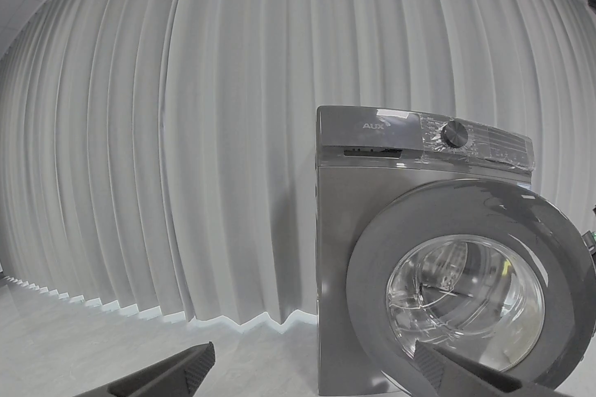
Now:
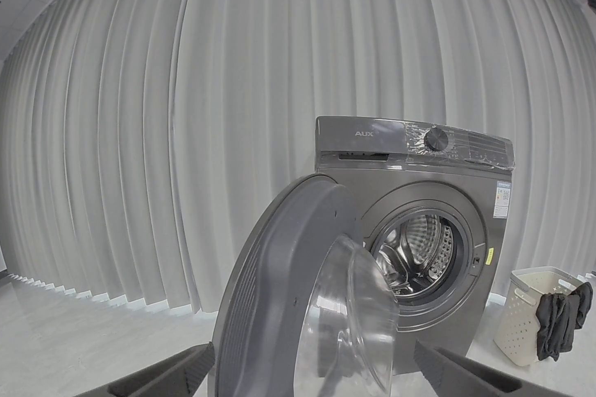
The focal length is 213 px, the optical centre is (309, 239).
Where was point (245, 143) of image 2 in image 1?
[240, 139]
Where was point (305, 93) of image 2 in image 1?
[305, 86]
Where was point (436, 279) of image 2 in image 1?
[448, 290]
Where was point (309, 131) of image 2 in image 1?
[309, 127]
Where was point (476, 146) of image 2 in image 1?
[496, 143]
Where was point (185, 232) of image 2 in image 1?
[176, 236]
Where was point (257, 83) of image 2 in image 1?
[253, 75]
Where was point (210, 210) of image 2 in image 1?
[203, 213]
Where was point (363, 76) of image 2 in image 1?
[367, 68]
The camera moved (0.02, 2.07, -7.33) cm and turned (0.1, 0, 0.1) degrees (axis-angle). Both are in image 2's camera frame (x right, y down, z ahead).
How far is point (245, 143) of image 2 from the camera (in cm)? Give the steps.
Same point in image 1: (240, 139)
Lens distortion: too large to triangulate
Depth ≈ 85.9 cm
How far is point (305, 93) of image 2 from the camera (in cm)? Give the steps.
Same point in image 1: (305, 86)
Lens distortion: too large to triangulate
Depth ≈ 83.8 cm
